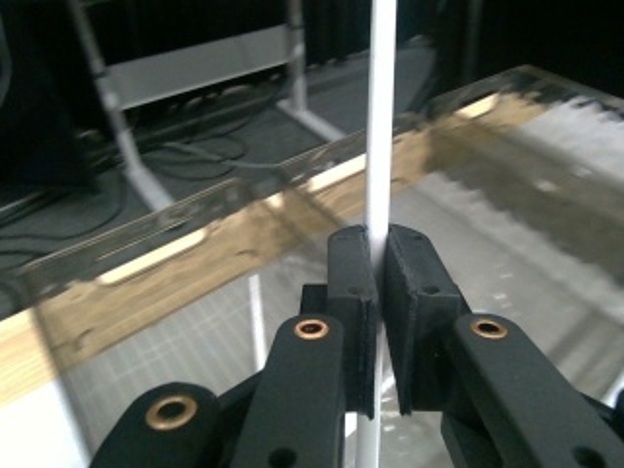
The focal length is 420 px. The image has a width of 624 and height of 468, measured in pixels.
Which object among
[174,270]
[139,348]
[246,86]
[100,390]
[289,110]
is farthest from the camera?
[246,86]

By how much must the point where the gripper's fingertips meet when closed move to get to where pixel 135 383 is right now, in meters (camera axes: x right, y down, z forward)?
(-0.133, 0.092, 0.174)

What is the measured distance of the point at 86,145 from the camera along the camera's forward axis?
68.29 inches

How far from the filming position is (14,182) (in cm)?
132.5

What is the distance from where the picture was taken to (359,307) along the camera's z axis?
0.257ft

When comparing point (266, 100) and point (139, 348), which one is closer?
point (139, 348)

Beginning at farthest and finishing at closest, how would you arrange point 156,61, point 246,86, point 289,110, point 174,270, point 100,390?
1. point 246,86
2. point 289,110
3. point 156,61
4. point 174,270
5. point 100,390

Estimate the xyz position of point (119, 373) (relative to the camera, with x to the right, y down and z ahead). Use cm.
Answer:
(-12.9, 9.4, 29.2)

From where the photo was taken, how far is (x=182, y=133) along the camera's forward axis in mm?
1783

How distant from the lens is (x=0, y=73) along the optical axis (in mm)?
1072

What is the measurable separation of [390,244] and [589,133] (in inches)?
18.34

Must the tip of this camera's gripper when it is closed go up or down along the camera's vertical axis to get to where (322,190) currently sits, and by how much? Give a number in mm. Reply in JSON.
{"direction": "up", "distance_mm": 47}

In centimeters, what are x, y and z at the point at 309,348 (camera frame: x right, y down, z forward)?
(0.0, 1.8, 6.7)

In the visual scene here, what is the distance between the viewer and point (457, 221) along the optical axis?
0.393m

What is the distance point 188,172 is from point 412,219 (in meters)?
1.323

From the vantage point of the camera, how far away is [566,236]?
1.062 ft

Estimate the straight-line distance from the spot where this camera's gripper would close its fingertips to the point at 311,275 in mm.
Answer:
190

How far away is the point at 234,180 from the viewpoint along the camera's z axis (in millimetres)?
318

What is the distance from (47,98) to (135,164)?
1.422 feet

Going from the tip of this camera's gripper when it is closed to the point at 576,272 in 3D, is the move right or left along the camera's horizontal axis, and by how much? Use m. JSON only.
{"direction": "right", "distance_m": 0.198}

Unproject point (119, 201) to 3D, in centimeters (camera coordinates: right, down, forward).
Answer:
(-65.0, -11.0, 147.5)

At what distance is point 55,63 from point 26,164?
44.9cm

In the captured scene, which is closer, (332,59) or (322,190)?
(322,190)

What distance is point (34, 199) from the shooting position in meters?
1.471

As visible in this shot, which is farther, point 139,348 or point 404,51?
point 404,51

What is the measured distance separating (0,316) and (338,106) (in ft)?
4.868

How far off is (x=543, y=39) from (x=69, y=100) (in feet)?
5.258
